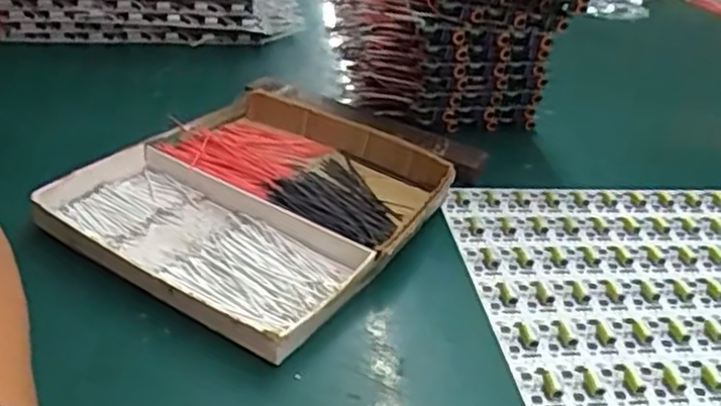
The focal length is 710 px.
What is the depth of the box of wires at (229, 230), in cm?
45.6
